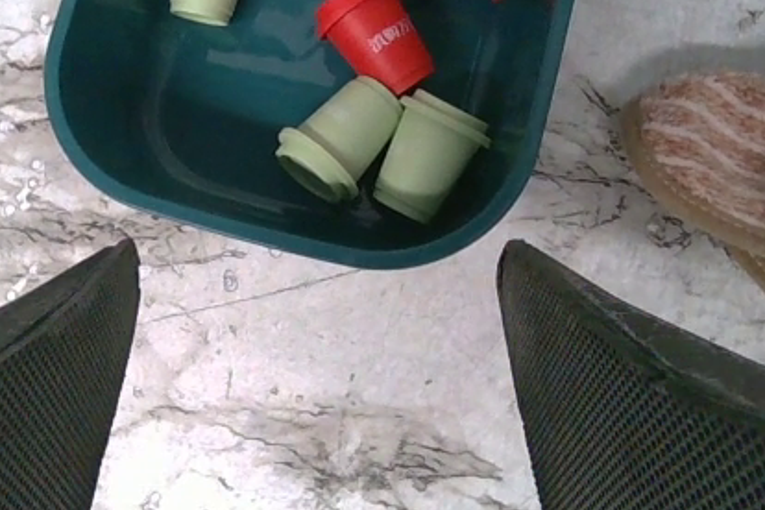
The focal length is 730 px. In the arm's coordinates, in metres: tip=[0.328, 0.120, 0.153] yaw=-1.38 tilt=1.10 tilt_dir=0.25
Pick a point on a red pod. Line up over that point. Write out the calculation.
Red pod: at (364, 17)
Spot straight below the gripper: (352, 301)
Offset right in the picture: about 0.008 m
Offset up in the picture: about 0.101 m
Picture right, in the arm's axes = (cos(yaw), sin(yaw)) = (cos(-1.38), sin(-1.38)) = (0.190, -0.982)
Picture up, in the arm's axes = (-sin(yaw), cos(yaw)) = (0.982, 0.190)
Move = offset right * picture right + offset up * picture up = 0.008 * (0.190, -0.982) + 0.101 * (0.982, 0.190) = (0.101, 0.011) m
Goal = tip + move = (0.328, 0.120) + (0.101, 0.011) = (0.429, 0.131) m
Length of the move = sqrt(0.101^2 + 0.011^2) = 0.102 m
Lined up before moving (within 0.02 m)? 0.102 >= 0.02, so no
